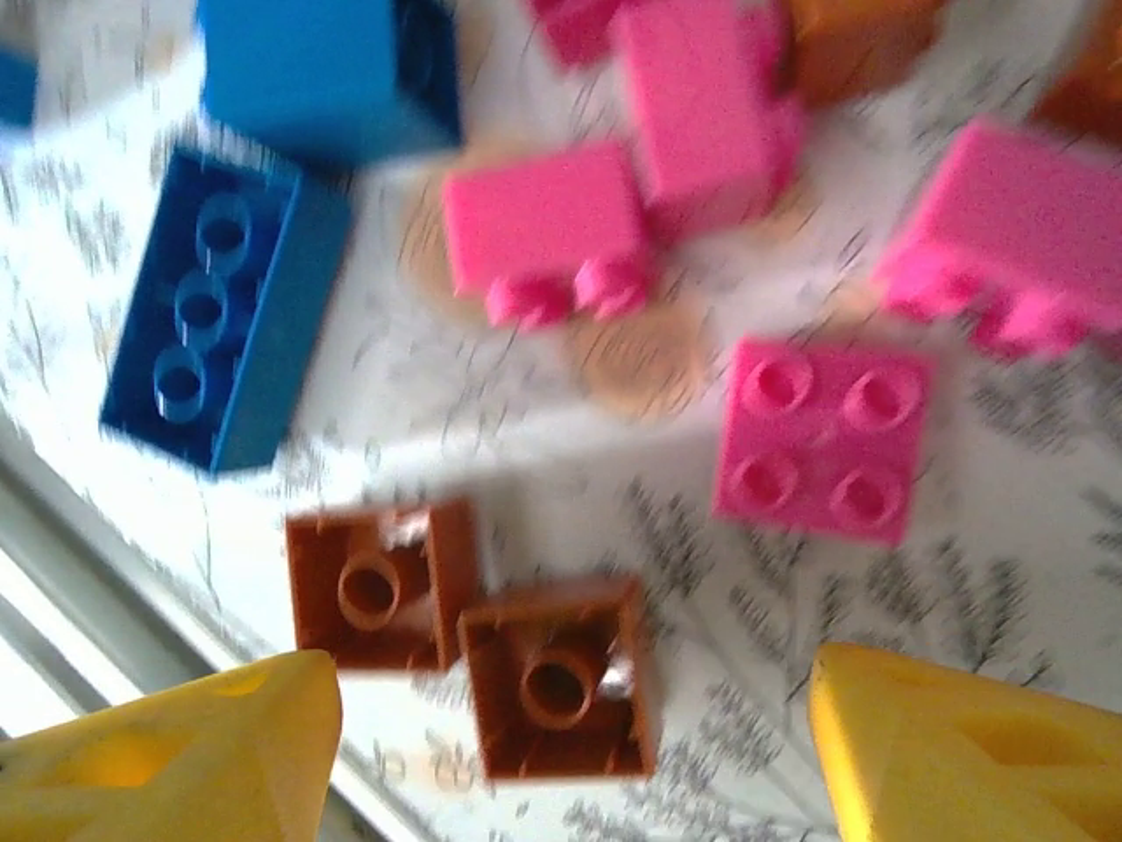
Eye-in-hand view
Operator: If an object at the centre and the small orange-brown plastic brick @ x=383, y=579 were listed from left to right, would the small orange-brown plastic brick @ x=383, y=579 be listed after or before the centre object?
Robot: Before.
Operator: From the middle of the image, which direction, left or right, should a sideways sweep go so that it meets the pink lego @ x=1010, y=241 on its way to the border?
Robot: Right.
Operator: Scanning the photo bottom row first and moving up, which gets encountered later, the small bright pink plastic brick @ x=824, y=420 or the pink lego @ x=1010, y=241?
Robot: The pink lego.
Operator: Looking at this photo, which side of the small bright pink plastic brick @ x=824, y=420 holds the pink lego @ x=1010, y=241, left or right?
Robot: Right.
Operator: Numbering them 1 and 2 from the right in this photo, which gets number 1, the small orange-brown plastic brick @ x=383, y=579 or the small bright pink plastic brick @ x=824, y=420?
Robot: The small bright pink plastic brick.
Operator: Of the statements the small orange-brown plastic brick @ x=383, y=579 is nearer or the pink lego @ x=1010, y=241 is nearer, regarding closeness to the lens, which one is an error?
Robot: The small orange-brown plastic brick is nearer.
